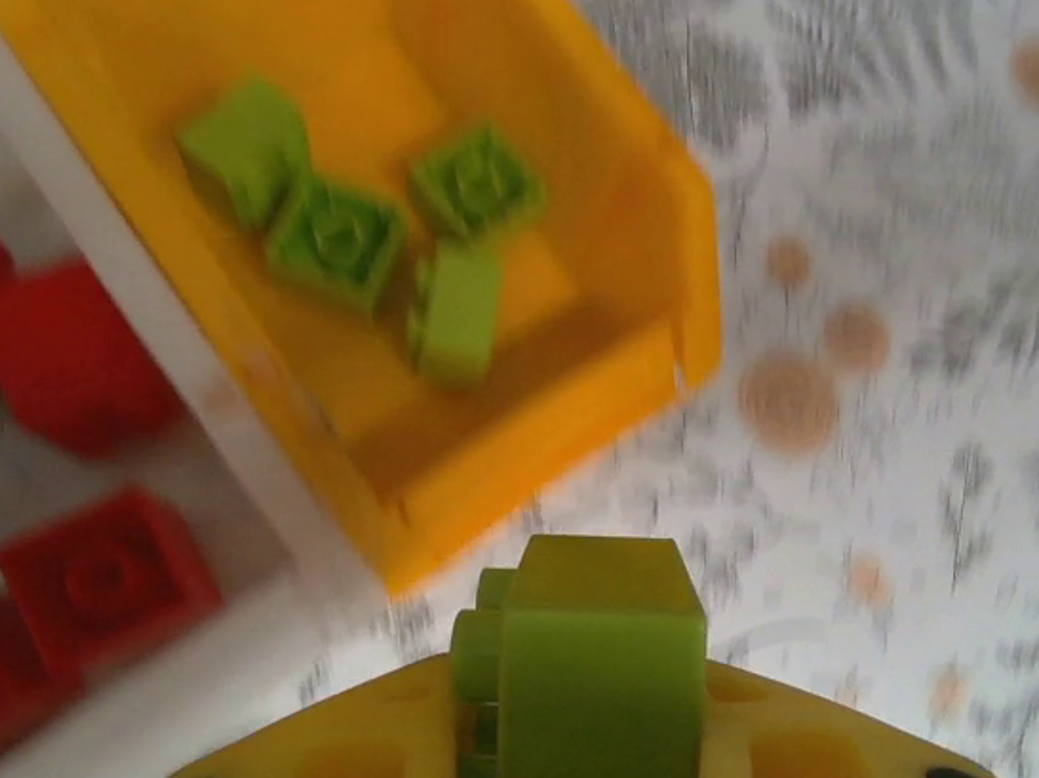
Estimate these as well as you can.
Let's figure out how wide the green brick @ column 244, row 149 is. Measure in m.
about 0.038 metres
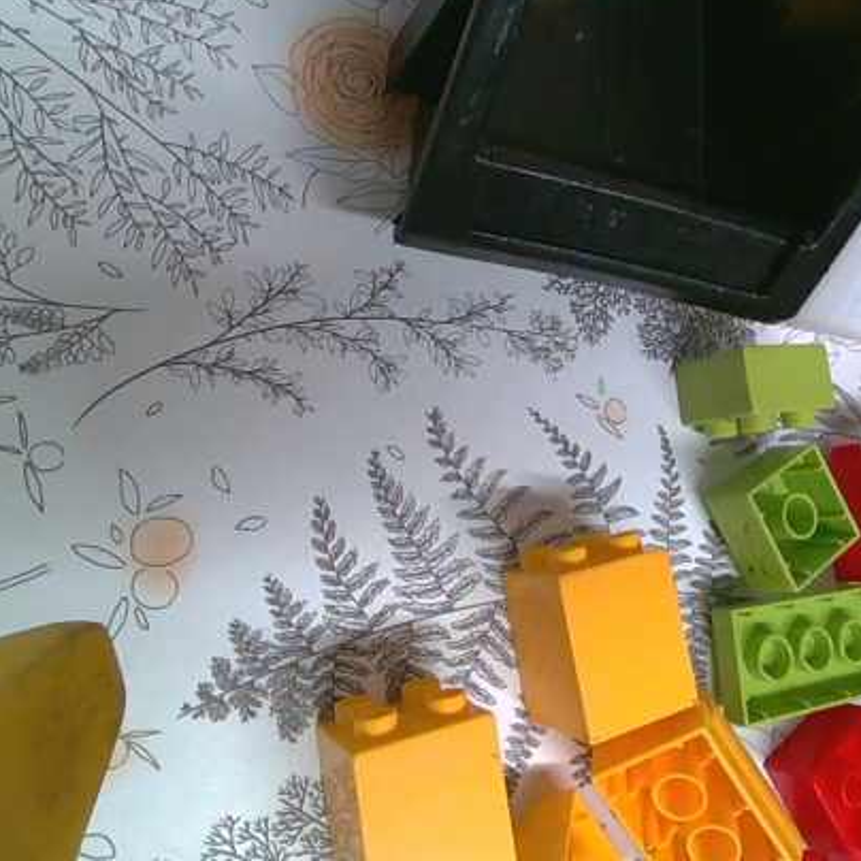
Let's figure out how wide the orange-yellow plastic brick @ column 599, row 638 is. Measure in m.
about 0.041 metres
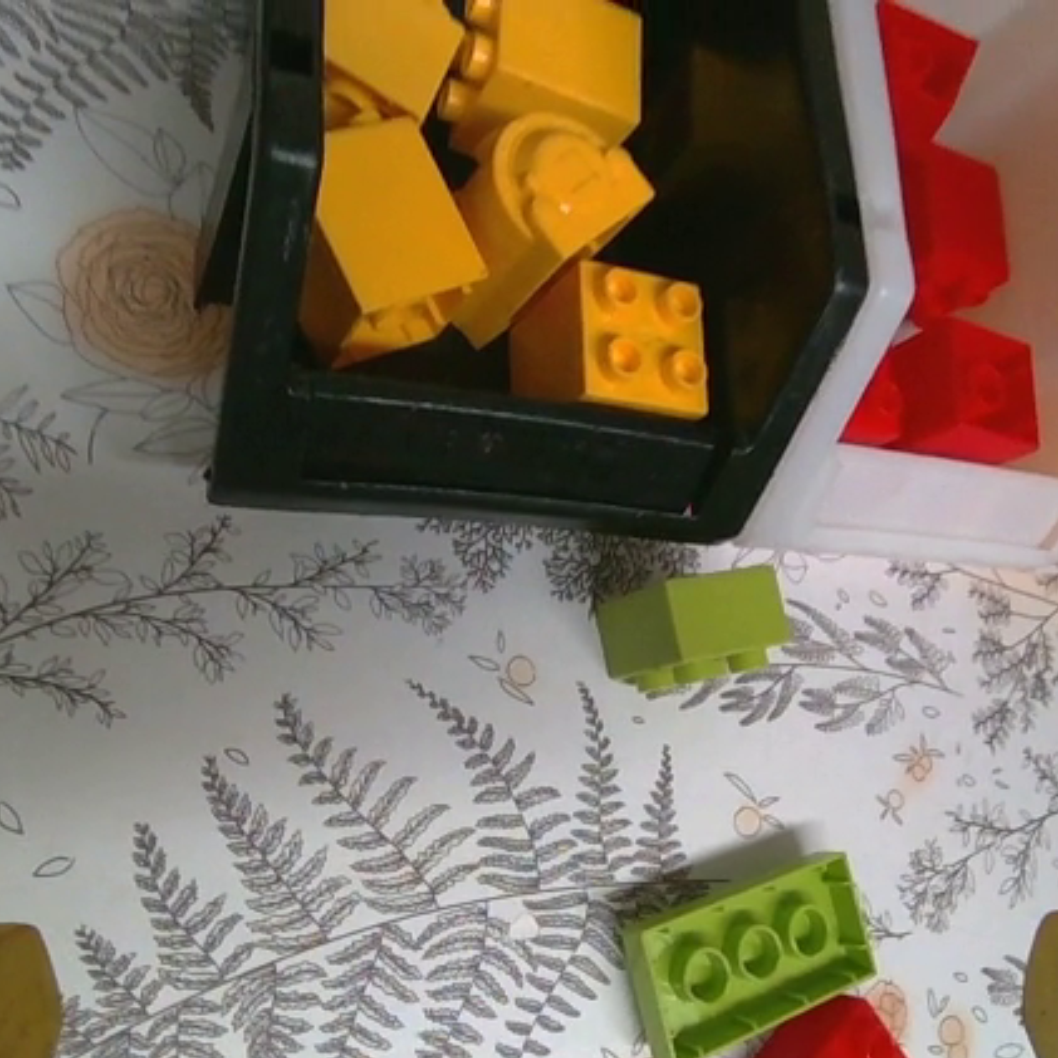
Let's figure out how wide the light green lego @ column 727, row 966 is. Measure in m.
about 0.034 metres
